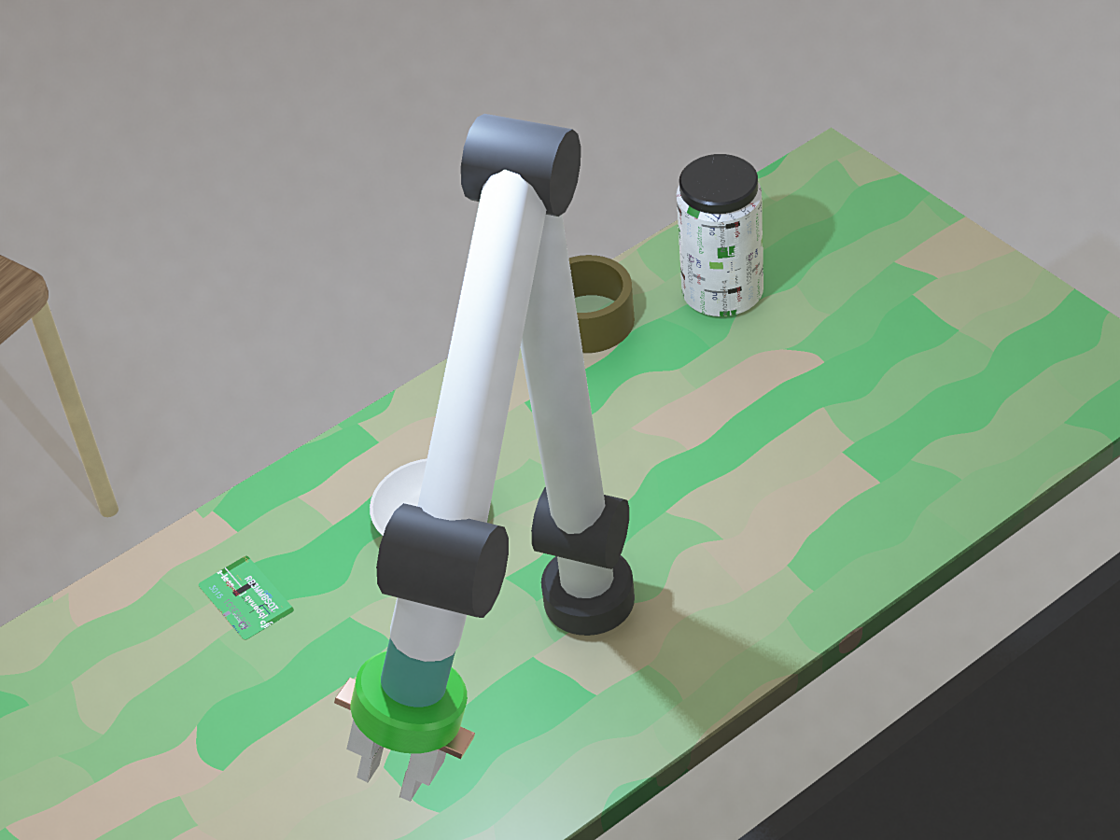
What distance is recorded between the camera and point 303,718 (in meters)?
1.90

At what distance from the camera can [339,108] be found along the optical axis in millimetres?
3918

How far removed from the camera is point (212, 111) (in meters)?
3.94

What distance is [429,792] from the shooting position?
6.037 ft

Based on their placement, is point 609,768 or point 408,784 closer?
point 408,784

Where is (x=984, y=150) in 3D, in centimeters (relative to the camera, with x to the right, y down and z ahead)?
(71.8, -45.6, 369.6)

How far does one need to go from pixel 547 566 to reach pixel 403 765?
0.23 m

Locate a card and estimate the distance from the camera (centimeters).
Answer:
[245, 597], 200.3 centimeters

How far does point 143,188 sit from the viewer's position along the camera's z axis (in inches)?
149.95

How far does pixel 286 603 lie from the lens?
78.52 inches

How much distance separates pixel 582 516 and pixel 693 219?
1.330ft

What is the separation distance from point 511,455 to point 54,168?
201.7 centimetres

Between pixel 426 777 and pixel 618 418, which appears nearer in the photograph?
pixel 426 777

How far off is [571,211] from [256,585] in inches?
69.40

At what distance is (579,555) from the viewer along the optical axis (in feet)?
6.14

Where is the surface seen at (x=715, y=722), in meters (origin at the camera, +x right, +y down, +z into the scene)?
(0.133, 0.259, 1.866)

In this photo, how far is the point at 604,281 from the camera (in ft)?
7.30

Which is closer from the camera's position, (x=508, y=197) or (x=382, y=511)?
(x=508, y=197)
